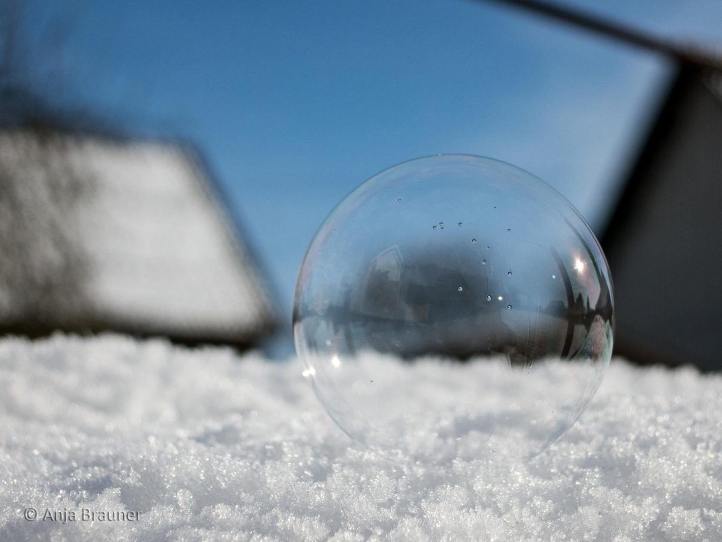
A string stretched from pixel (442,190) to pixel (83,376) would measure twelve centimetres.
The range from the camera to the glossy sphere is eighteen centimetres.
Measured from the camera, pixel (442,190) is nineteen centimetres away.
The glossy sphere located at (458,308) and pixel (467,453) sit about three centimetres from each other.
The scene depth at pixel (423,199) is nineteen centimetres.
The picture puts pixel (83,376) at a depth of twenty-five centimetres.
